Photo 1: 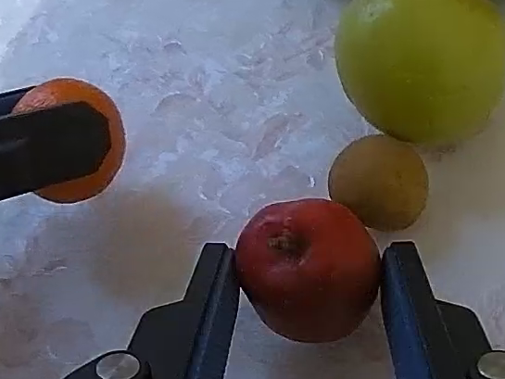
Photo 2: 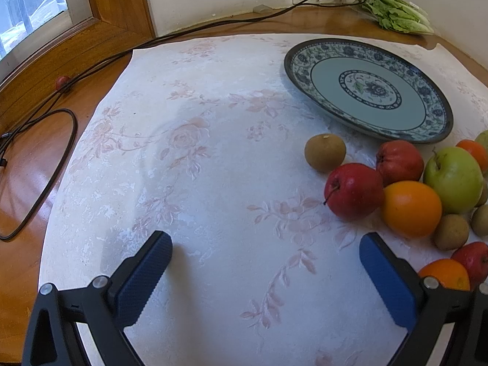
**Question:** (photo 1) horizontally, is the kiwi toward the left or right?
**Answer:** right

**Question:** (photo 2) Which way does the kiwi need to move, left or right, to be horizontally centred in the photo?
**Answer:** left

